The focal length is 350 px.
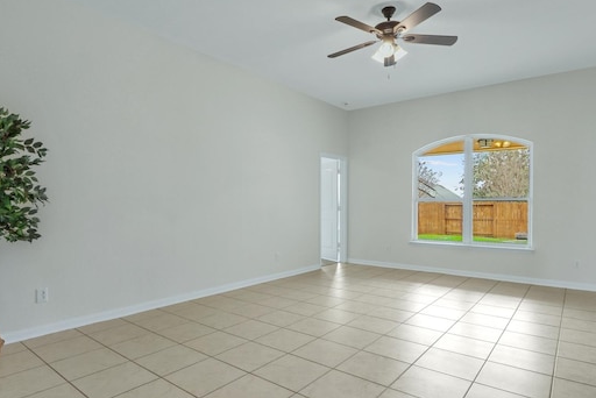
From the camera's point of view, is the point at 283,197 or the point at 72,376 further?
the point at 283,197

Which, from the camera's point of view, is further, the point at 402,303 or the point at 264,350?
the point at 402,303

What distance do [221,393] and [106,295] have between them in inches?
80.6

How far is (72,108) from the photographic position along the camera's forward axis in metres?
3.39

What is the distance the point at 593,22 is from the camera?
139 inches

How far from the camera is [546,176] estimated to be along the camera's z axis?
496 cm

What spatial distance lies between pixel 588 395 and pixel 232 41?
14.6ft

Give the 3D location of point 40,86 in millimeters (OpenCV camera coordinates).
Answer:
(-2279, -990, 3204)

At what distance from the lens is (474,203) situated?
575cm

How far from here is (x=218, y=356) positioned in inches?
107

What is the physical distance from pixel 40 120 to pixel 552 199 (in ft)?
20.3

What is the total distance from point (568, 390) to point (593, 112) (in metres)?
4.12

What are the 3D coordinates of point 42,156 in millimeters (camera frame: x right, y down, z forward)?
(-2072, -341, 2921)

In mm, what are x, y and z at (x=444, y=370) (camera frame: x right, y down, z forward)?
(1046, 1228, 2439)

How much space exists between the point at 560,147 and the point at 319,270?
13.5 ft

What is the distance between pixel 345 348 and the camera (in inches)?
112

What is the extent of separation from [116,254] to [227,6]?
269cm

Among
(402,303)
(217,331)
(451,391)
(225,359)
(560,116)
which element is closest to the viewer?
(451,391)

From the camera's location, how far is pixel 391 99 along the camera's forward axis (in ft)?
20.6

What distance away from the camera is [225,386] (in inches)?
89.1

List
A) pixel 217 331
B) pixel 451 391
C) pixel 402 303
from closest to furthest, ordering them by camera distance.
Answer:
pixel 451 391
pixel 217 331
pixel 402 303

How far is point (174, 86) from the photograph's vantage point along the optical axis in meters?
4.20

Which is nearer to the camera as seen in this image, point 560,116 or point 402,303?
point 402,303
